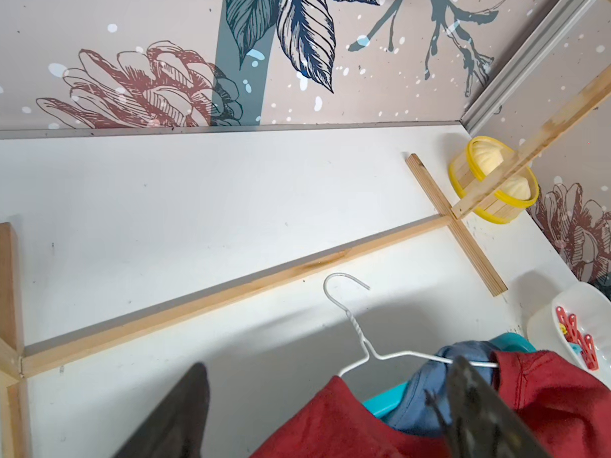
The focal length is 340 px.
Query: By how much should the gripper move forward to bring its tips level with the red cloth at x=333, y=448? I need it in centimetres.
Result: 6.9 cm
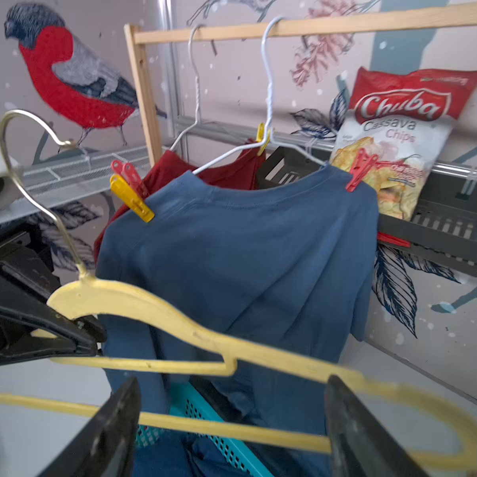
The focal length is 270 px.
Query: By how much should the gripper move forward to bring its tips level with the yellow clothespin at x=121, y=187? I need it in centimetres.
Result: 20.4 cm
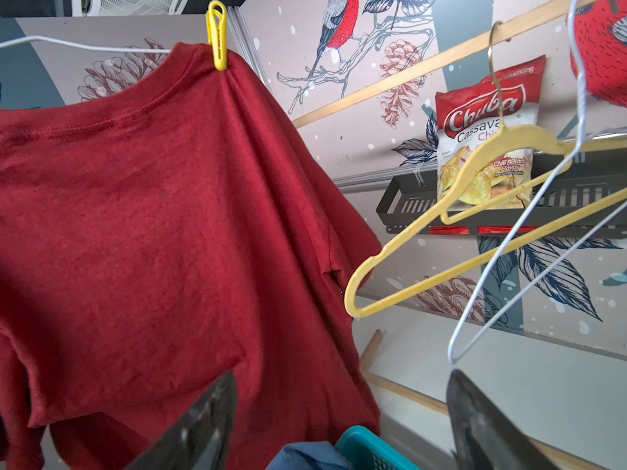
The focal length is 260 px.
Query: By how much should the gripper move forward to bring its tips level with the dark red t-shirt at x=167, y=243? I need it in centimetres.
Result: 21.7 cm
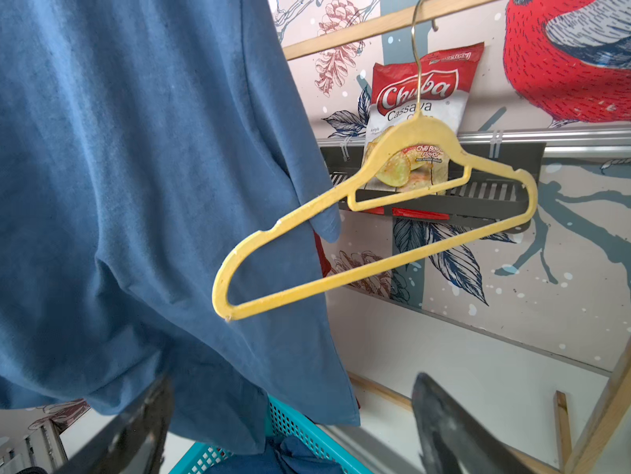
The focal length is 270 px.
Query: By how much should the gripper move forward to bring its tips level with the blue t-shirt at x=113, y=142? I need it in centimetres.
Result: 10.6 cm
